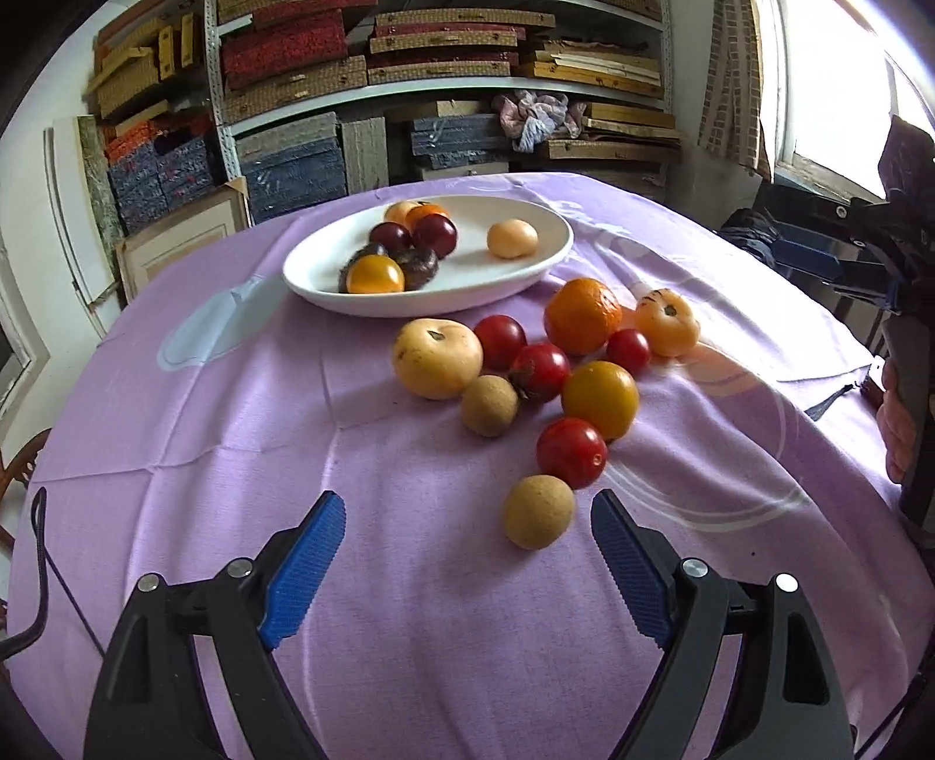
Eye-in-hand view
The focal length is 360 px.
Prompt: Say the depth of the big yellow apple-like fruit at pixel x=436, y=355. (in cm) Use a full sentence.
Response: From where the picture was taken, the big yellow apple-like fruit at pixel x=436, y=355 is about 17.0 cm away.

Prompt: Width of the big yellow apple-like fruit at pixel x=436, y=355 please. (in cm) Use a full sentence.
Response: From the image, the width of the big yellow apple-like fruit at pixel x=436, y=355 is estimated at 4.5 cm.

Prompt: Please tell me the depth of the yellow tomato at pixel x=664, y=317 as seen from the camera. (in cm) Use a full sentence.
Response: Relative to the camera, the yellow tomato at pixel x=664, y=317 sits at a depth of 19.6 cm.

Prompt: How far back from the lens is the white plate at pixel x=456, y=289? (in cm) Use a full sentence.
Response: The depth of the white plate at pixel x=456, y=289 is 20.7 cm.

